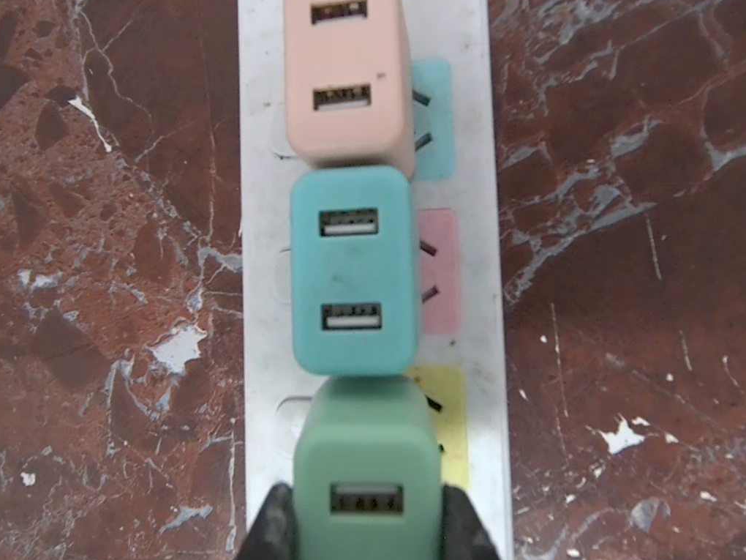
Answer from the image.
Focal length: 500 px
Moving your eyes upward from the bottom of the picture, which do you hit first: the pink charger @ column 346, row 61 or the mint-green charger plug? Answer: the mint-green charger plug
A graduated filter darkens the photo progressively toward its top edge. Which of the mint-green charger plug or the white power strip gets darkened more? Answer: the white power strip
If the photo is revealed on screen with an upward wipe, which of the pink charger @ column 346, row 61 or the white power strip shows up first? Answer: the white power strip
